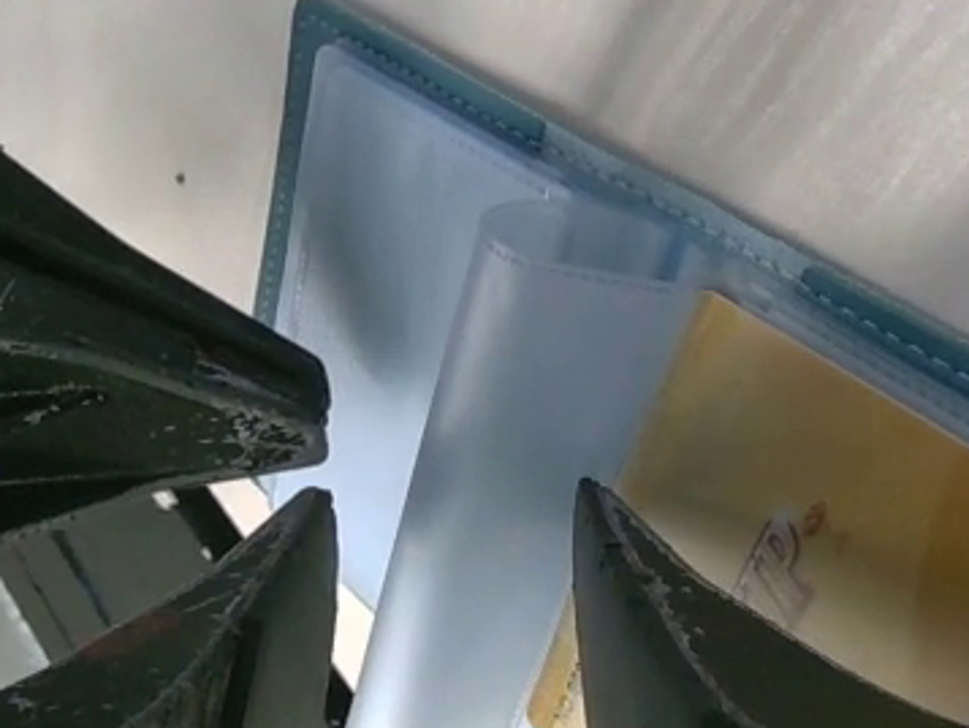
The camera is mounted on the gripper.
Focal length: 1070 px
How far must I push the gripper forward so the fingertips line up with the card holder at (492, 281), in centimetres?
1.7 centimetres
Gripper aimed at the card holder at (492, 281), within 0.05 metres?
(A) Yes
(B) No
A
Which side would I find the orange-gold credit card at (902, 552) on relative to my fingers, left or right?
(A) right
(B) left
A
